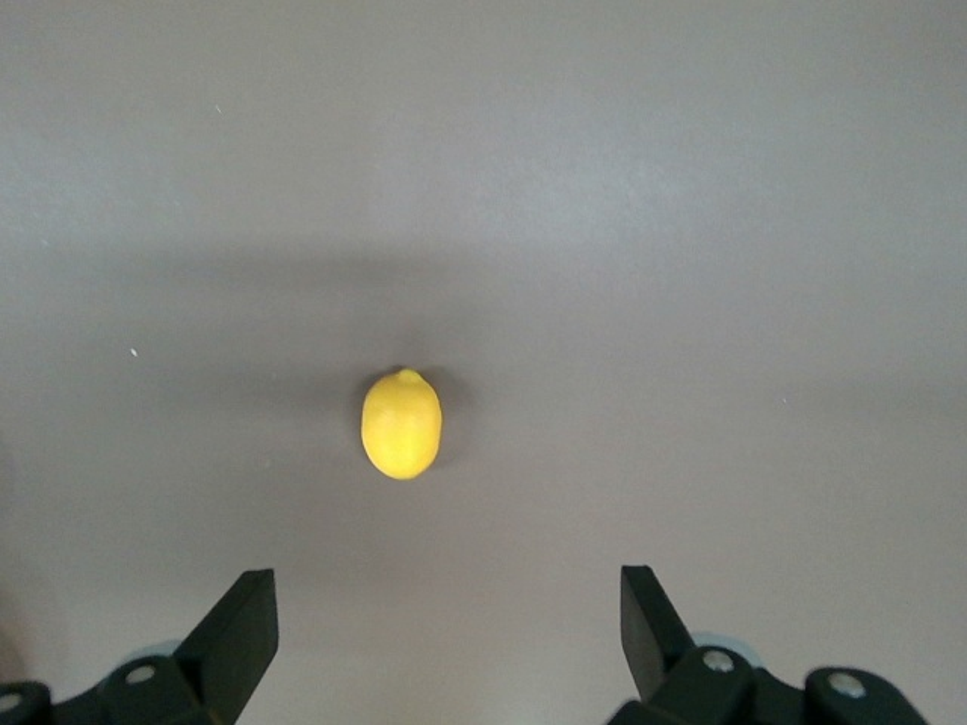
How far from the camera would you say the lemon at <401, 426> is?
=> Approx. 45.9 cm.
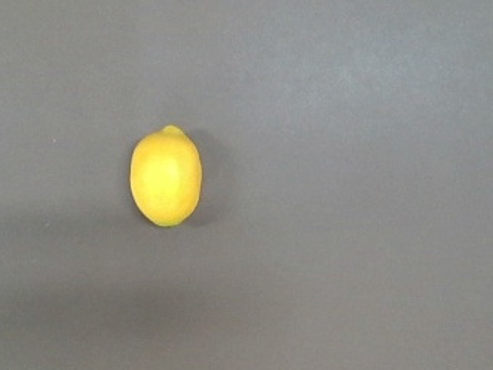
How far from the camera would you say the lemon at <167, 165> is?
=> Approx. 50.5 cm.
